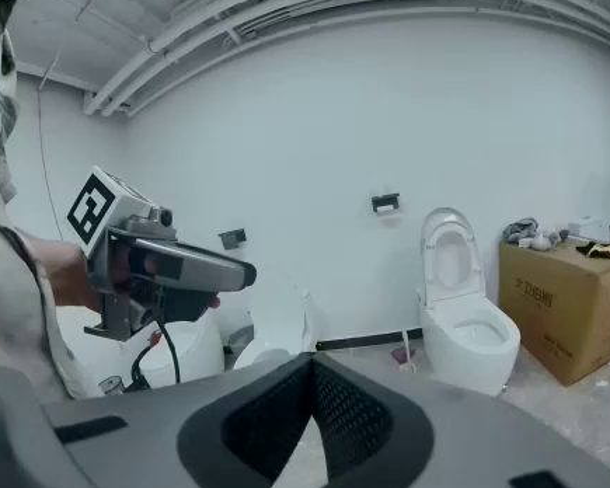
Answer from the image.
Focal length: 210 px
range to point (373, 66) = 123 centimeters
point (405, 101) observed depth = 123 centimeters
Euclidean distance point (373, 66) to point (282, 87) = 69 centimeters
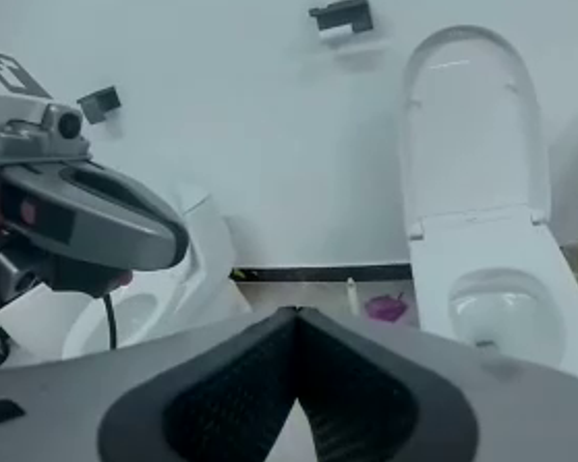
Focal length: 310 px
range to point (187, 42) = 101 centimeters
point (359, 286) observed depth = 142 centimeters
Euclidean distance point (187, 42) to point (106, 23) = 44 centimeters
